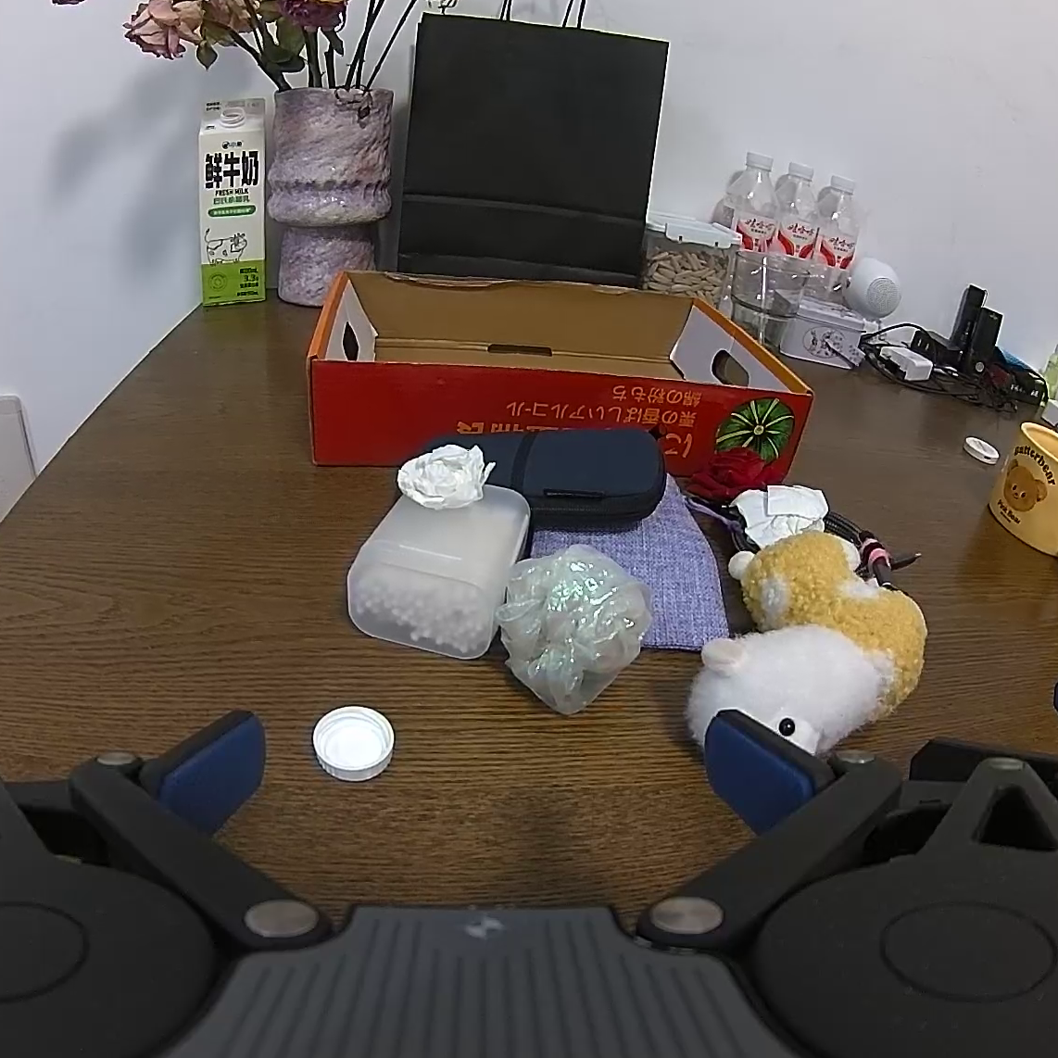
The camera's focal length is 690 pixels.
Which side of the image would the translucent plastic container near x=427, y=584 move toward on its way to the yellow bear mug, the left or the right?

right

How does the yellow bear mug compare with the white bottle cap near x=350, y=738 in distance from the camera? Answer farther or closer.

farther

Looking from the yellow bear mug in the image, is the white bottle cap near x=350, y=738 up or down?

down

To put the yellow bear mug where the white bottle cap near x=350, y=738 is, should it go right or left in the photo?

left

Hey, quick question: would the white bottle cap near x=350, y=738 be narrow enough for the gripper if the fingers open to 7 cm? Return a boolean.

true

